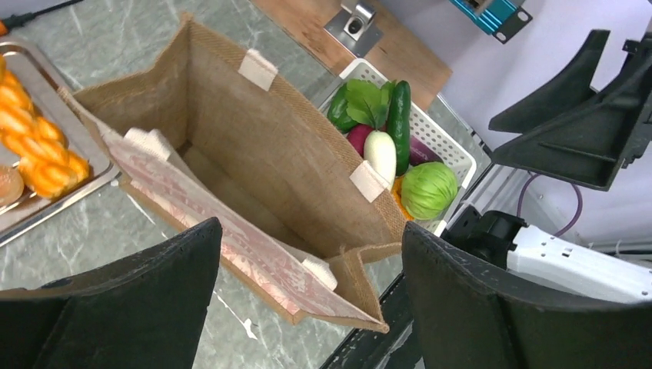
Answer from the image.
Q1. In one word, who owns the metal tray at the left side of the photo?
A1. The photo does not show who owns the metal tray, so this cannot be determined.

Q2. Tell me whether the empty bag near [276, 170] is left or right of the end effector.
A2. Left

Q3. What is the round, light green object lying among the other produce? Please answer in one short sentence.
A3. It appears to be a cabbage.

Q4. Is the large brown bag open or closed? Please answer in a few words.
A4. It is open.

